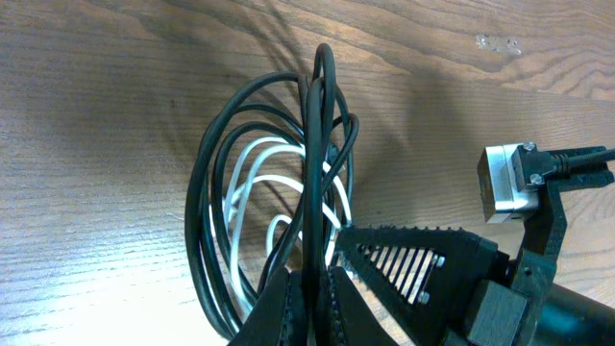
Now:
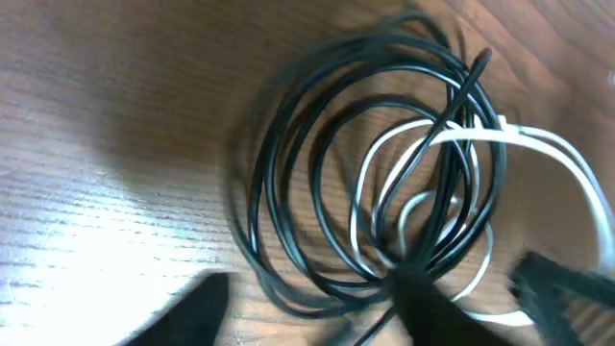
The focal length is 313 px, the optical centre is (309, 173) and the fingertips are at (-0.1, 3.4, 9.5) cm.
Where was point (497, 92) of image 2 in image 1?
[379, 82]
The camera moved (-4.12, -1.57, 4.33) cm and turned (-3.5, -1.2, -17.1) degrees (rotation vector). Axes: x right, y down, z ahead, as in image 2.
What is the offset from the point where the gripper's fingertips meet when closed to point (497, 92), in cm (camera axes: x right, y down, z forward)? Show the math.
Match in image 1: (379, 82)
Lens distortion: small
Without the rotation = (379, 82) rotated by (3.5, 1.2, 17.1) degrees = (414, 87)
Disparity in x = 414 - 497 = -83 px
Pixels from centre = 414 - 309 = 105 px
Depth = (focal length × move right - pixels from centre × move ahead) / disparity = (313 × (-4.12) - 105 × 4.33) / (-83) = (-1289.56 - 454.65) / (-83) = -1744.21 / (-83) = 21.0 cm
Right of the camera = (x - centre x) × depth / focal length = (497 - 309) × 21.0 / 313 = 12.6 cm
Down from the camera = (y - centre y) × depth / focal length = (92 - 173) × 21.0 / 313 = -5.4 cm
Offset = (right, down, depth) - fingertips = (12.6, -5.4, 21.0) - (-0.1, 3.4, 9.5) = (12.7, -8.8, 11.5) cm
Would closing now pinch that exact spot? no
